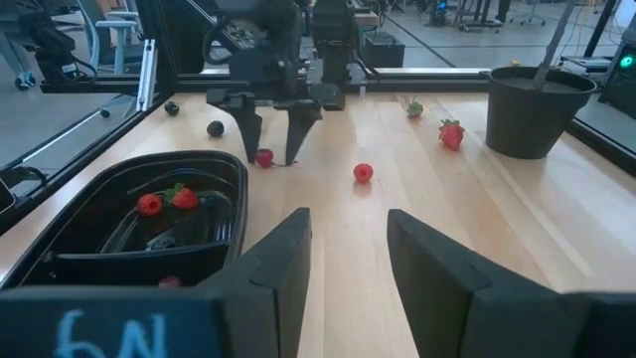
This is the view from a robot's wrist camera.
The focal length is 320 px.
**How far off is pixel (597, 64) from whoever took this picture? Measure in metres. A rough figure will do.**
3.14 metres

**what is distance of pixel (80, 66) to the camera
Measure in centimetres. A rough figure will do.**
72 centimetres

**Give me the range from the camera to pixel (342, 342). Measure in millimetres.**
224 millimetres

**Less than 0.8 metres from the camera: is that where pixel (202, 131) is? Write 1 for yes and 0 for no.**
1

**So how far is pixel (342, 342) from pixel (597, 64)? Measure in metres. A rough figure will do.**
4.19 metres

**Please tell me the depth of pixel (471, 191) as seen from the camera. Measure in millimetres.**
374 millimetres

